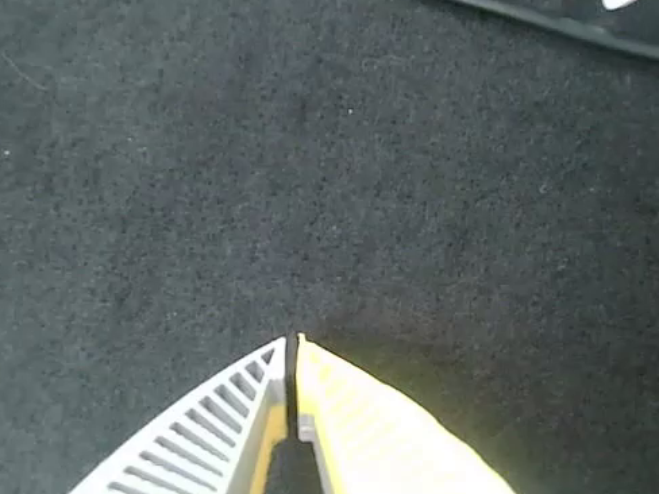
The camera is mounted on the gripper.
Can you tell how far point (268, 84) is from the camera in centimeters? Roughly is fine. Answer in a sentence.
From the look of it, point (268, 84) is 19 cm from the camera.

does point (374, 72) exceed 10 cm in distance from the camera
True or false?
True

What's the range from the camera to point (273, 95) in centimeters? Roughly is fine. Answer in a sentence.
Point (273, 95) sits 19 cm from the camera.

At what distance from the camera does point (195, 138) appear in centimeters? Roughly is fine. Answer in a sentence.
From the lens, point (195, 138) is about 18 cm away.

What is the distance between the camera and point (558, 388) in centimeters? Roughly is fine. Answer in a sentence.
Point (558, 388) sits 16 cm from the camera.

